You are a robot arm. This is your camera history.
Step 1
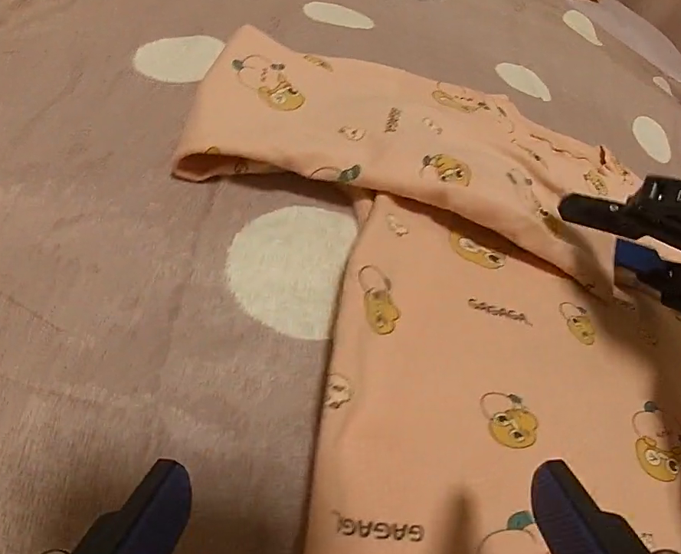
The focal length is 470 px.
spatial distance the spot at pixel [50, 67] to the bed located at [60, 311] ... 19.2 centimetres
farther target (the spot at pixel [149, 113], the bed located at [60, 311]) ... the spot at pixel [149, 113]
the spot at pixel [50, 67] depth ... 23.2 centimetres
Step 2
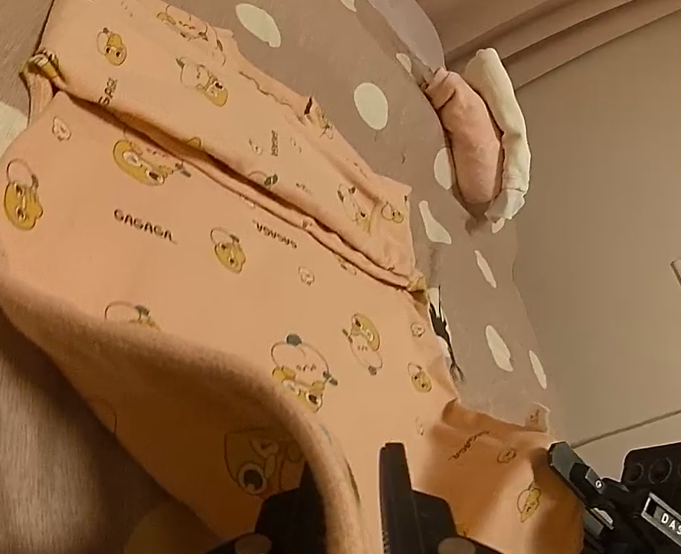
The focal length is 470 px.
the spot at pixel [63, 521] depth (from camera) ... 10.7 centimetres
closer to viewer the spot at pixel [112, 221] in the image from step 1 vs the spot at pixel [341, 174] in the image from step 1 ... the spot at pixel [112, 221] in the image from step 1
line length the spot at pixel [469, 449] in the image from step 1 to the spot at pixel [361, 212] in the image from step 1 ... 11.3 centimetres
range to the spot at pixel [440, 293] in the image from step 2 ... 49.4 centimetres
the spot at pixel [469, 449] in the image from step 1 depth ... 15.1 centimetres
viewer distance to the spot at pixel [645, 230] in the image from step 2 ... 112.1 centimetres
